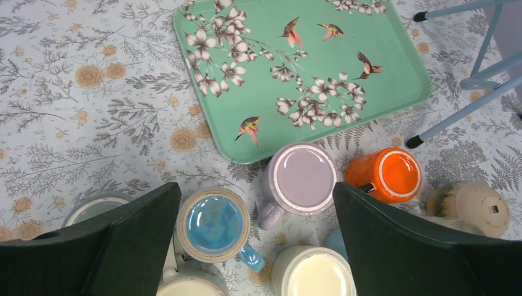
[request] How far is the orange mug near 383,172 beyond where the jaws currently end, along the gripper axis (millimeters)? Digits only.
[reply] 143
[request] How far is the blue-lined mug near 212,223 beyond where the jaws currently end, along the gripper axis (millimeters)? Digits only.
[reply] 46
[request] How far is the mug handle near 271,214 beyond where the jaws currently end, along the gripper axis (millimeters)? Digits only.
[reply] 82
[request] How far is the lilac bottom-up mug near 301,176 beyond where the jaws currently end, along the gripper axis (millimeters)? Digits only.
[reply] 125
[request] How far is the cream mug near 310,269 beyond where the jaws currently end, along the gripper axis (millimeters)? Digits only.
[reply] 18
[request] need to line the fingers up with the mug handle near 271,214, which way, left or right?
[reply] right
